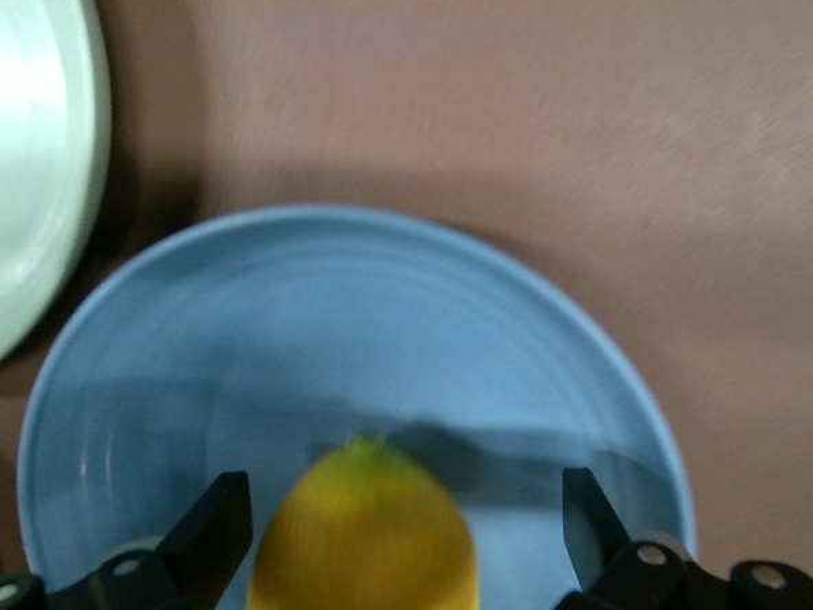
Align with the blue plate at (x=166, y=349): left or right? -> left
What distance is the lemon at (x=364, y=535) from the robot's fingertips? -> 0.032 m
